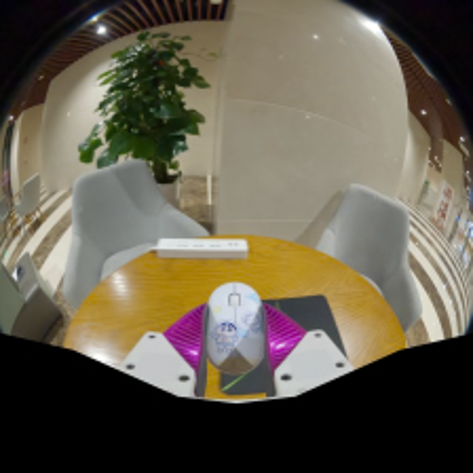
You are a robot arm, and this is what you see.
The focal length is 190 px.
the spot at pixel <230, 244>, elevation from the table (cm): 3.2
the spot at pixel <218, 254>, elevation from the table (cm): 1.6
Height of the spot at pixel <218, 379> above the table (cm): 0.0
